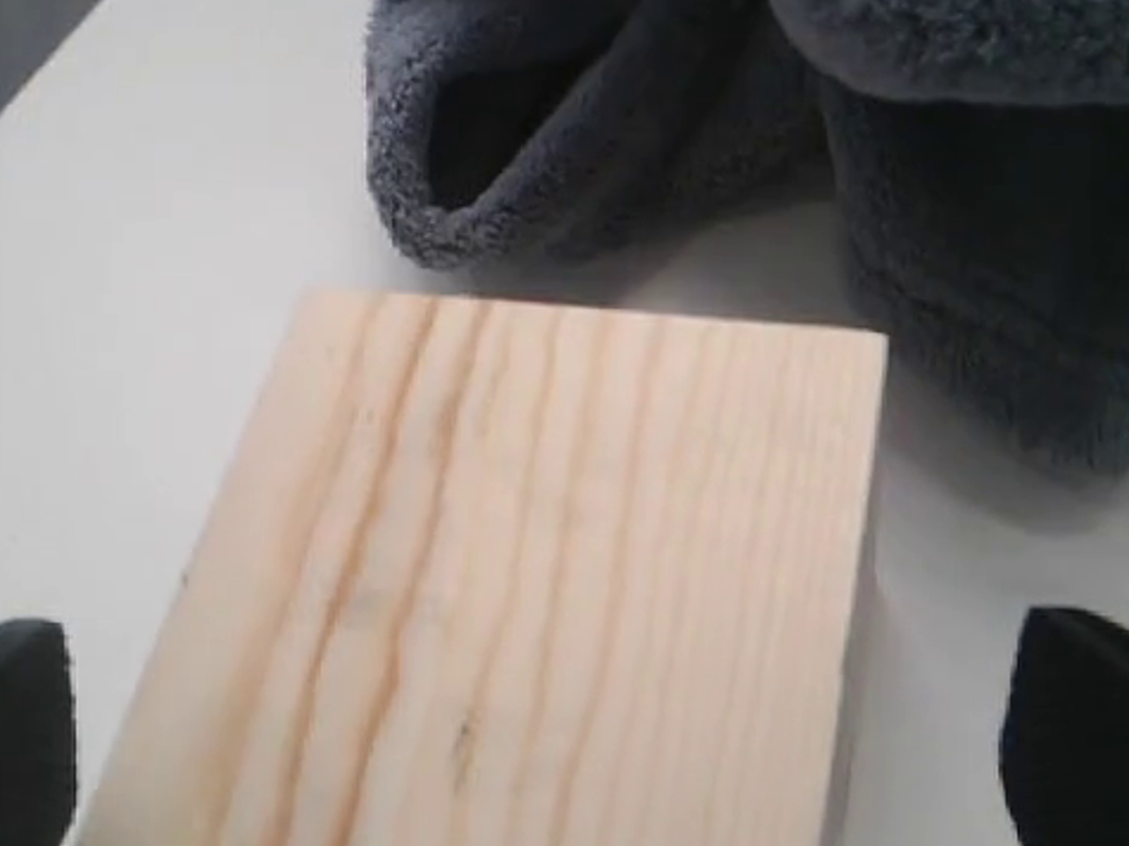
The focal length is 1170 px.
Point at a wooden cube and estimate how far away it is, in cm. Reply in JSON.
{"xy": [535, 630], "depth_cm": 12.8}
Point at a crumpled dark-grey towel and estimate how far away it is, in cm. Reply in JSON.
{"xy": [890, 131], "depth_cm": 19.7}
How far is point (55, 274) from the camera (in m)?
0.302
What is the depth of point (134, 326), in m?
0.287
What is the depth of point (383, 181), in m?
0.229
